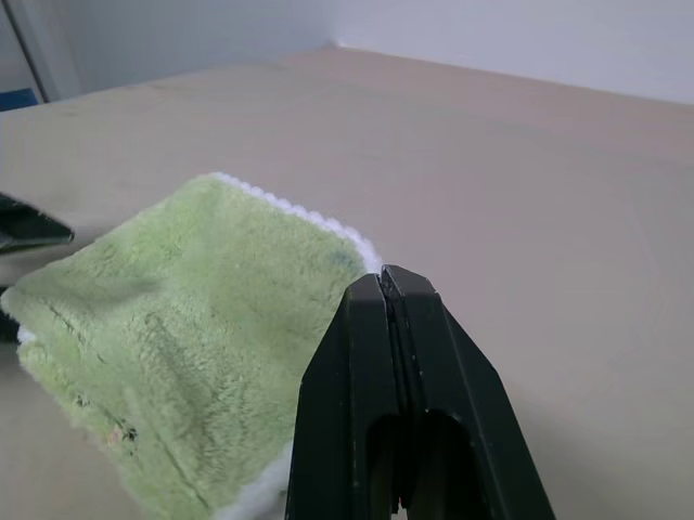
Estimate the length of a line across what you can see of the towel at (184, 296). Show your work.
True size ≈ 12.3 cm
Edge pixels: (117, 465), (232, 178)
Apparent size = √((232 - 117)² + (465 - 178)²) = 309 px
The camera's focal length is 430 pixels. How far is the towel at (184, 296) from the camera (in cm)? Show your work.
Depth = focal length · true size / apparent size = 430 · 12.3 / 309 = 17.1 cm
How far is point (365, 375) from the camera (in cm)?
6.2
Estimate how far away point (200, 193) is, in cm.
20.5
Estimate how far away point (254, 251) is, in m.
0.180
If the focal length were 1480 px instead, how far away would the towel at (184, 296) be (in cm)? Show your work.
Depth = focal length · true size / apparent size = 1480 · 12.3 / 309 = 58.9 cm
